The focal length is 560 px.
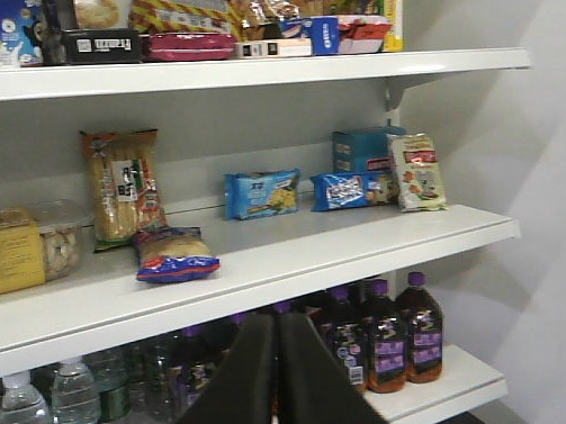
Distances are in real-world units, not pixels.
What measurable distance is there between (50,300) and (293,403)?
2.353 feet

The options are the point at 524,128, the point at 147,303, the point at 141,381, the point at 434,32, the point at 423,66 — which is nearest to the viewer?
the point at 147,303

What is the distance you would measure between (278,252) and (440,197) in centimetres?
37.2

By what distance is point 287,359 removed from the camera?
9.7 centimetres

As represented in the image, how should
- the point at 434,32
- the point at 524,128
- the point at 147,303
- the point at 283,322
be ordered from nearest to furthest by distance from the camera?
the point at 283,322, the point at 147,303, the point at 524,128, the point at 434,32

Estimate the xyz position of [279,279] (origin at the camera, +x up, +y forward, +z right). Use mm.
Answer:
(-95, 781, -5)

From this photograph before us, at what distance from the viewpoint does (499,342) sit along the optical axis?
51.95 inches

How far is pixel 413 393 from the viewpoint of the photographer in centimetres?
102.2

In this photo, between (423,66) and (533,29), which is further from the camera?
(533,29)

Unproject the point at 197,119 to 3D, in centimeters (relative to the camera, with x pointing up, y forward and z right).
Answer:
(17.4, 105.1, -16.2)

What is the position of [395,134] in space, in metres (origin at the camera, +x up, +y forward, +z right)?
(0.158, 1.146, 0.229)

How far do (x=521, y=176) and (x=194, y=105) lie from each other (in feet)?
2.271

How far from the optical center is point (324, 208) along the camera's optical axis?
1088 millimetres

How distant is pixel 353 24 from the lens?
32.90 inches

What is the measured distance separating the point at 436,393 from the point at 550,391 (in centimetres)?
36.0

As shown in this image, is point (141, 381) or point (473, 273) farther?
point (473, 273)

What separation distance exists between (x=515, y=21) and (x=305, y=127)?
466 millimetres

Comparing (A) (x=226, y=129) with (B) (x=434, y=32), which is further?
(B) (x=434, y=32)

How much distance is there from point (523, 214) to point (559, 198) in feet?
0.304

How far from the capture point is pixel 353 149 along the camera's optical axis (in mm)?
1132

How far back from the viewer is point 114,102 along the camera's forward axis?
3.173 ft

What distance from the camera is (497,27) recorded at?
1.172m

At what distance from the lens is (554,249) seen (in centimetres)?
114.9
